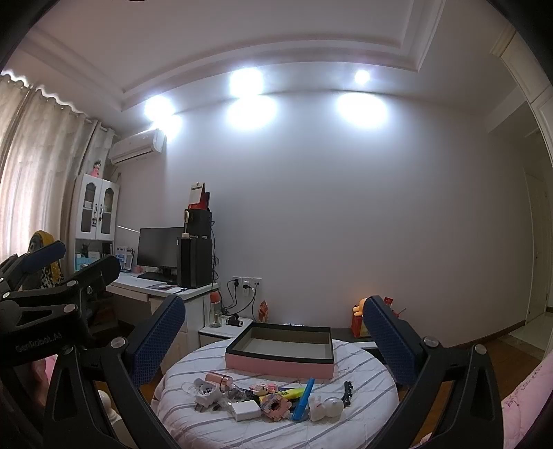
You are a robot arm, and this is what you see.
estimated depth of pixel column 328, row 194: 1.63 m
distance camera to pixel column 443, row 244: 1.42 m
depth reading for pixel column 175, row 280: 1.55 m
pixel column 237, row 131 z-depth: 1.83 m
